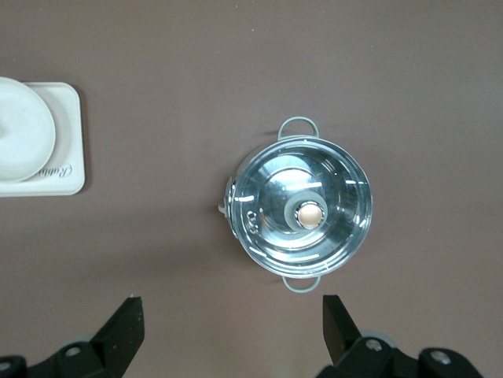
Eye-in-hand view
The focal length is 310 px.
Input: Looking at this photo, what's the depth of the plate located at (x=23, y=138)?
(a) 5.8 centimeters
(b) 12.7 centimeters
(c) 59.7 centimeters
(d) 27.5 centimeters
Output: (c) 59.7 centimeters
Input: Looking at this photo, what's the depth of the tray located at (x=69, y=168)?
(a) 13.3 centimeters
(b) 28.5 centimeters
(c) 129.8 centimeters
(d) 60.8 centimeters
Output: (d) 60.8 centimeters
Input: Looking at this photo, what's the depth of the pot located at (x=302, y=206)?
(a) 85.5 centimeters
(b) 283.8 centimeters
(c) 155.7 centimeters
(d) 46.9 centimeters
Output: (d) 46.9 centimeters
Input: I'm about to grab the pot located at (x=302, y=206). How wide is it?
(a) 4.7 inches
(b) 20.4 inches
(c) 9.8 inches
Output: (c) 9.8 inches
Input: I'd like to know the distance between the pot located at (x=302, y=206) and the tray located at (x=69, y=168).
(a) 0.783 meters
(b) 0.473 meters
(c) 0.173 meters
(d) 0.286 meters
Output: (b) 0.473 meters
